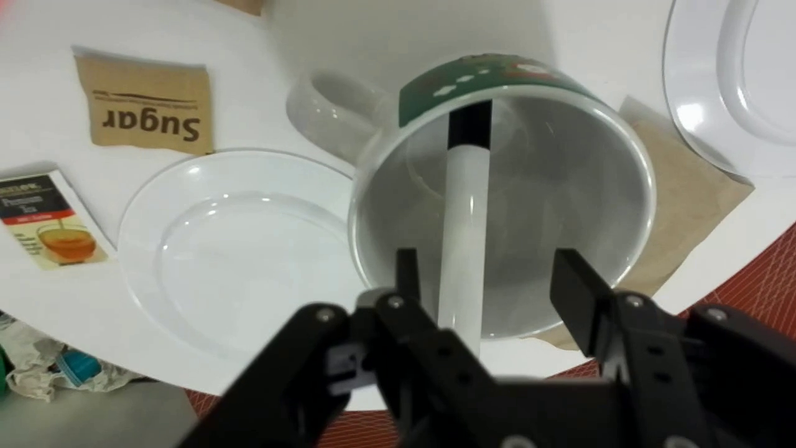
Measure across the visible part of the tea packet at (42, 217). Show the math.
Actual span ≈ 5.9 cm
Edges: (15, 177), (75, 264)
Apparent span = √((75 - 15)² + (264 - 177)²) = 106 px
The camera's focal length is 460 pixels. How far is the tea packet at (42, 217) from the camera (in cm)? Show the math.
Distance = focal length × actual span / apparent span = 460 × 5.9 / 106 = 25.6 cm
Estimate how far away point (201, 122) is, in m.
0.231
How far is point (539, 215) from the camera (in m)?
0.226
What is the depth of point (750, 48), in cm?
22.4
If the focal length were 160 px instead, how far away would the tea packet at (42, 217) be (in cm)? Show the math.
Distance = focal length × actual span / apparent span = 160 × 5.9 / 106 = 8.9 cm
